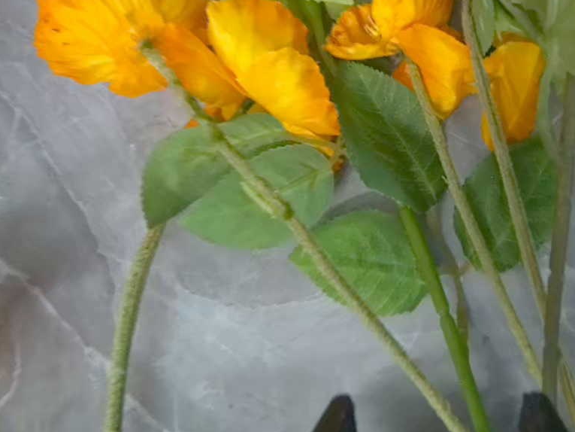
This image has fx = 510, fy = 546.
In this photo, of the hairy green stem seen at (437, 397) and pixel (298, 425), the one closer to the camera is the hairy green stem seen at (437, 397).
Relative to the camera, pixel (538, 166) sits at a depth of 0.161 m.
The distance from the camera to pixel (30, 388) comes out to 0.264 m.
